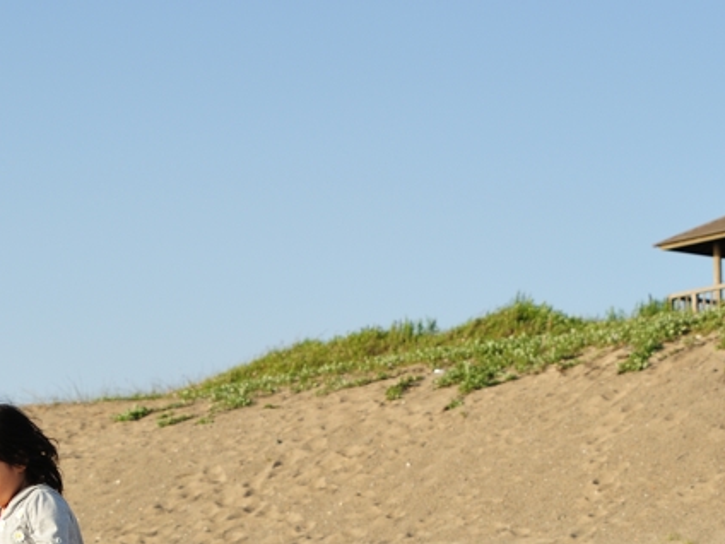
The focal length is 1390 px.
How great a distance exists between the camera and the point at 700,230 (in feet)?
82.0

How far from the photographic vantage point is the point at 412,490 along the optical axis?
15.4 m

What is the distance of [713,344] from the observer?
17.4 metres

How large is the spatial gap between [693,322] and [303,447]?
17.5ft

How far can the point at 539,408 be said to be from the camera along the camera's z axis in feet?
56.2

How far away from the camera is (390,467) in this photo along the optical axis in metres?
16.2

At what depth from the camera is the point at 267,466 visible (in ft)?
55.7

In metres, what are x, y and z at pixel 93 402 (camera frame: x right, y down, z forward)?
(-4.50, 2.19, 23.15)

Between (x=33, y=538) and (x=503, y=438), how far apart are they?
12.0m

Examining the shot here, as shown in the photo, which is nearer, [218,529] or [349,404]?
[218,529]

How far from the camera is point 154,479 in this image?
17.1 meters

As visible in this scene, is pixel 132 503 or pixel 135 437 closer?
pixel 132 503

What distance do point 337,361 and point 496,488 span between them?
9955 millimetres

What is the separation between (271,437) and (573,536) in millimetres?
6025

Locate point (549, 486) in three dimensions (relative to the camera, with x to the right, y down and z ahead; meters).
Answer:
(1.99, 2.28, 14.74)

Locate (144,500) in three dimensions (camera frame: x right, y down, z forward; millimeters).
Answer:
(-2573, 2697, 16312)

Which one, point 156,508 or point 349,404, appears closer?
point 156,508

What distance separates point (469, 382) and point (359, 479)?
9.88 ft

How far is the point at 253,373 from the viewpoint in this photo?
26164 millimetres

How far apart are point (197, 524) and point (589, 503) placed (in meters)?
4.23

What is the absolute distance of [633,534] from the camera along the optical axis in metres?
13.0
